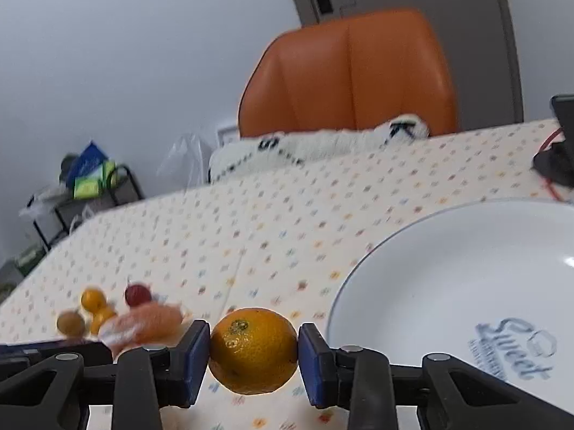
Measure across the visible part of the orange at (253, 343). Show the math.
Physical span ≈ 3.0 cm
Edge pixels: (253, 308), (253, 394)
Span in the image = 394 − 308 = 86 px
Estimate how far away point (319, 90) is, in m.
0.798
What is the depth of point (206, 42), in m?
1.583
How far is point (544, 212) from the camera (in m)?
0.216
